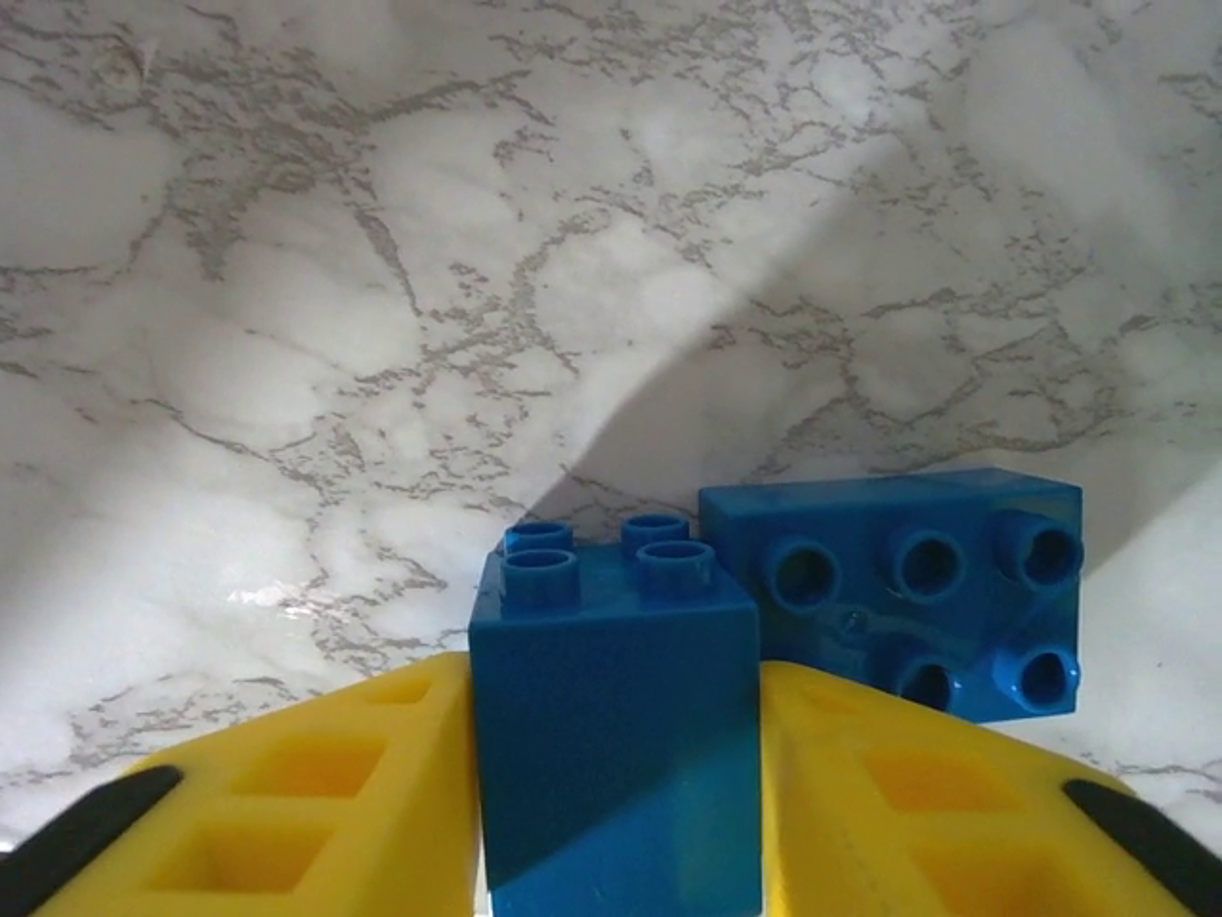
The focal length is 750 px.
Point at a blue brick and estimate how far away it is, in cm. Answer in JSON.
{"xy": [613, 650], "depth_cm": 8.0}
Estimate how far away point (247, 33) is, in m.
0.098
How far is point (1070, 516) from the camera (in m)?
0.097
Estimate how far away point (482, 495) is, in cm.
10.9
